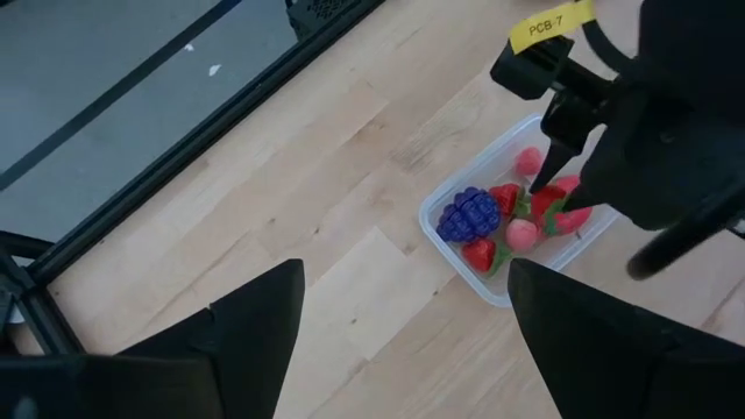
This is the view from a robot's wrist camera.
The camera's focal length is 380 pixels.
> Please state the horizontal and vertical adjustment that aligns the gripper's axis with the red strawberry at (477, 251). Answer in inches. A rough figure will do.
Right 3 in, then down 4 in
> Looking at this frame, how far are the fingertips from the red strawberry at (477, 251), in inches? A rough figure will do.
Approximately 10 in
